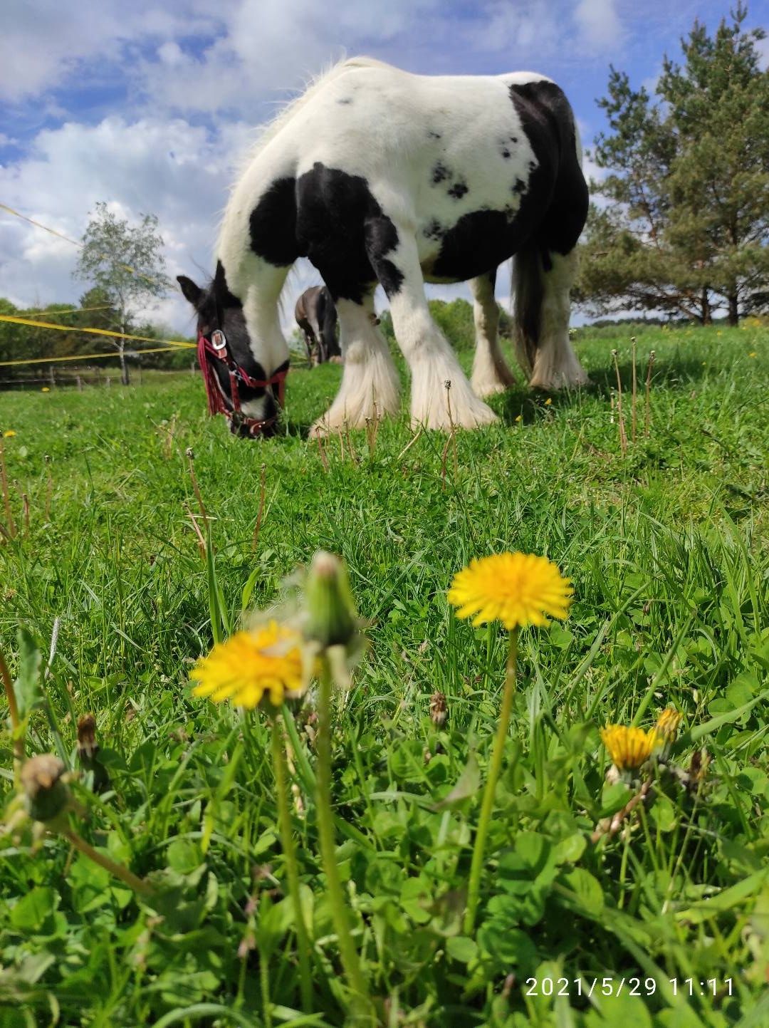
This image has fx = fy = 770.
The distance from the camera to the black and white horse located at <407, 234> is 3.33 metres.
